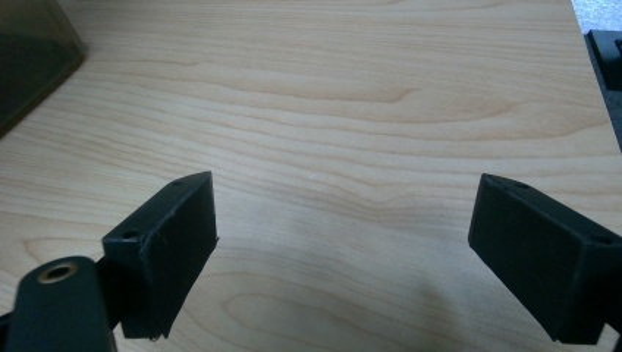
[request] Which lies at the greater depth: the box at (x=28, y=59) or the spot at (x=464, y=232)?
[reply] box at (x=28, y=59)
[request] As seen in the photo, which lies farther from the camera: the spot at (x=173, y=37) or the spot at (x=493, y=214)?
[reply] spot at (x=173, y=37)
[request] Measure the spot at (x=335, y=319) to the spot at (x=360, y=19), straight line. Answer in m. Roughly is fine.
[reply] 0.19
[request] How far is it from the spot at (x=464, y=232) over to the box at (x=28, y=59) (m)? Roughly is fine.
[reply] 0.25
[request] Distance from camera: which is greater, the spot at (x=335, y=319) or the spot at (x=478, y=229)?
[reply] spot at (x=335, y=319)
